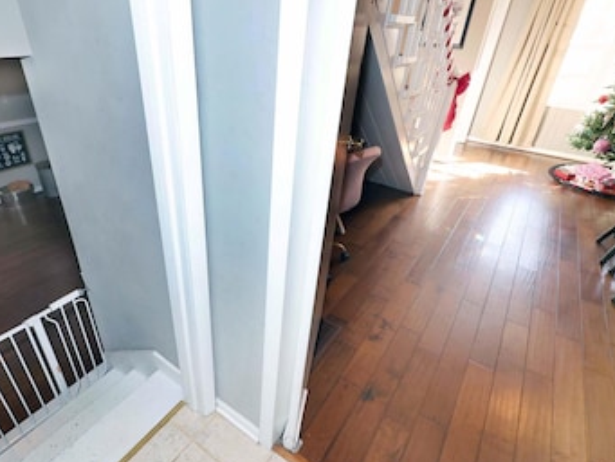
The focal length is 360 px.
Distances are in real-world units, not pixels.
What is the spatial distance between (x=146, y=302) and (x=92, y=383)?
922 mm

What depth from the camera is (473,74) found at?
181 inches

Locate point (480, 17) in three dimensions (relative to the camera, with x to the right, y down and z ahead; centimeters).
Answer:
(180, -233, 427)

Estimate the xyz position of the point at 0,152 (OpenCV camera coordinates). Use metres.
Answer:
(-3.80, -0.96, 3.97)

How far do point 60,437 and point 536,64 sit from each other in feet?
19.9

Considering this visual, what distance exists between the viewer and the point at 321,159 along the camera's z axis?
0.82 metres

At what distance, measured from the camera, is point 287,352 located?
116 cm

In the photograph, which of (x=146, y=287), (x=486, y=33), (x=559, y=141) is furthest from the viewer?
(x=559, y=141)

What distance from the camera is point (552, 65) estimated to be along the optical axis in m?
4.94

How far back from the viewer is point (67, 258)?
10.4 feet

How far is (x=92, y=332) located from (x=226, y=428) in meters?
1.55

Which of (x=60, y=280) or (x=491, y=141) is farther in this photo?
(x=491, y=141)

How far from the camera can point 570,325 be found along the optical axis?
89.1 inches

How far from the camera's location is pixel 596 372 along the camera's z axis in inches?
77.3

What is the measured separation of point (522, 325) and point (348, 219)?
5.01 feet

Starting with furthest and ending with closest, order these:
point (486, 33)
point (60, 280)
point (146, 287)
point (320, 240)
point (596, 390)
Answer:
1. point (486, 33)
2. point (60, 280)
3. point (596, 390)
4. point (146, 287)
5. point (320, 240)

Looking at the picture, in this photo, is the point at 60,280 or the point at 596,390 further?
the point at 60,280

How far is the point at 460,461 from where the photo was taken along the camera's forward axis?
146 centimetres

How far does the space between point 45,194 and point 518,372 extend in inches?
207

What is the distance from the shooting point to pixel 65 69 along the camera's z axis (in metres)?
1.11

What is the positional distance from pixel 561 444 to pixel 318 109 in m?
1.70

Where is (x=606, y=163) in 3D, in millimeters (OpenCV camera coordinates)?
(3393, -781, 4727)
